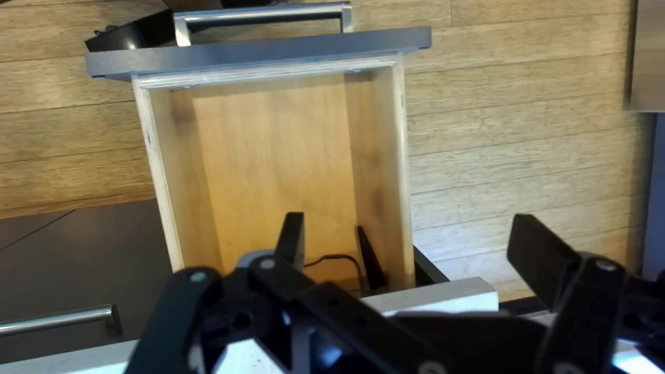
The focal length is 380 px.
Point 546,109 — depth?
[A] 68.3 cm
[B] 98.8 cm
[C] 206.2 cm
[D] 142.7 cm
D
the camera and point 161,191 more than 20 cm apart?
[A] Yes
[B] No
A
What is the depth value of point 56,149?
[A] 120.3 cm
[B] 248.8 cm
A
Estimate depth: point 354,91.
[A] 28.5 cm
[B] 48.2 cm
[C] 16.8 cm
B
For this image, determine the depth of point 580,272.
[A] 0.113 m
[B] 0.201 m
A
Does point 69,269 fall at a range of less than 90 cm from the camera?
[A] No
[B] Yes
B
